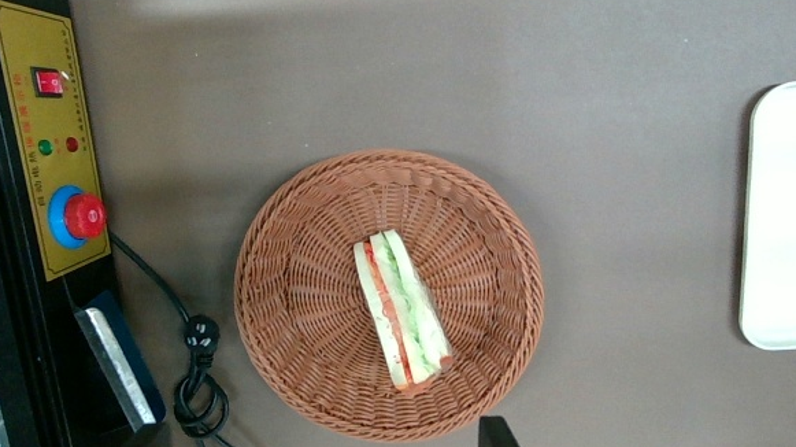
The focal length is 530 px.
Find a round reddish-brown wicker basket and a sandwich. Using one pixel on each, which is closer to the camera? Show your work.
Round reddish-brown wicker basket: pixel (302, 305), depth: about 55.5 cm
Sandwich: pixel (402, 314), depth: about 46.3 cm
Compare the depths: 46.3 < 55.5
Closer: sandwich
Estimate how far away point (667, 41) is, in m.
0.489
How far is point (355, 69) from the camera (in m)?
0.510
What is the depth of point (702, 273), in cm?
53.4
